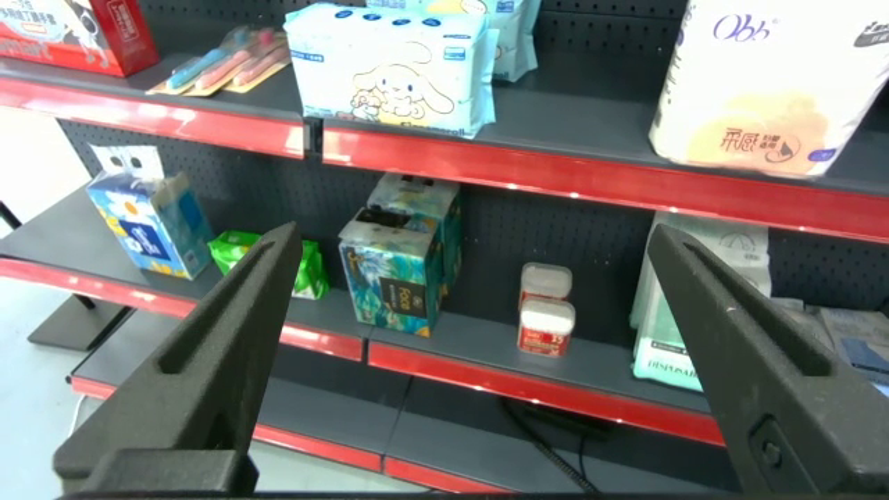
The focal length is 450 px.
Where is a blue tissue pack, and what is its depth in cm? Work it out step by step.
Location: (393, 67)
Edge pixels: (293, 61), (491, 78)
Size in the image = sqrt((491 - 293)^2 + (78 - 61)^2) = 199 px
True size ≈ 20.5 cm
Distance from the camera = focal length * true size / size in the image = 450 * 20.5 / 199 = 46.4 cm
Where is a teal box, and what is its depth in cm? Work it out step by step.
Location: (391, 247)
Edge pixels: (344, 269), (440, 275)
Size in the image = sqrt((440 - 344)^2 + (275 - 269)^2) = 96 px
True size ≈ 14.8 cm
Distance from the camera = focal length * true size / size in the image = 450 * 14.8 / 96 = 69.4 cm
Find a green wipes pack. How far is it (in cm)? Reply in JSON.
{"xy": [229, 247], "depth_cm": 77.4}
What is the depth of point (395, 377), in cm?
109.3
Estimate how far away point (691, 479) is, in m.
0.95
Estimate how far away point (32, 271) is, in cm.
88.8
